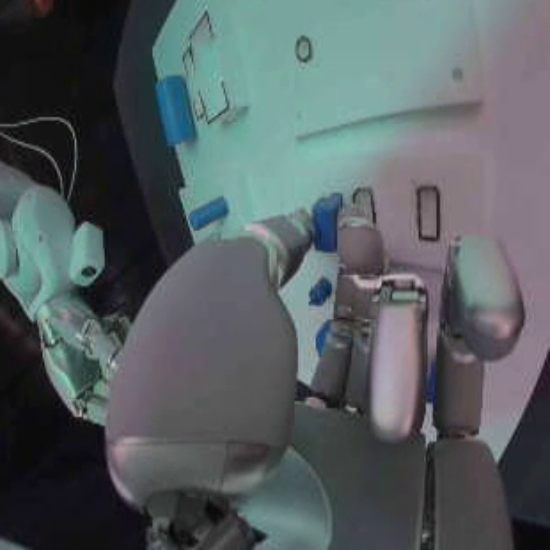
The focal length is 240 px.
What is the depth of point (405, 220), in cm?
11.1
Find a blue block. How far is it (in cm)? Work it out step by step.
Location: (174, 105)
Endpoints: (169, 76), (182, 143)
Size in the image = sqrt((182 - 169)**2 + (143 - 76)**2) = 68 px
Physical size ~ 5.4 cm
Distance = focal length * physical size / size in the image = 240 * 5.4 / 68 = 19.1 cm
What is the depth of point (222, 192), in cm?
20.4
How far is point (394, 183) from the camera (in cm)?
10.8
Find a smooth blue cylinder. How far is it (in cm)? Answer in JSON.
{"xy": [219, 208], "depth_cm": 20.1}
